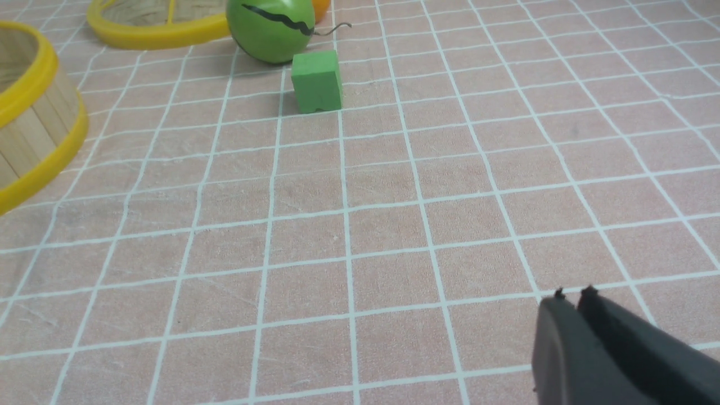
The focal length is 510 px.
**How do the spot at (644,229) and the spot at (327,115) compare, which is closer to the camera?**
The spot at (644,229).

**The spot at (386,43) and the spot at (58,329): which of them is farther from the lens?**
The spot at (386,43).

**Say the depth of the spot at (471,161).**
Around 349 mm.

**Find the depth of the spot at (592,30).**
Around 467 mm.

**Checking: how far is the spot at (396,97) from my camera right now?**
Around 416 mm.

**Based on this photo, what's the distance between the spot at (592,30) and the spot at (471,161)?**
Around 221 mm.

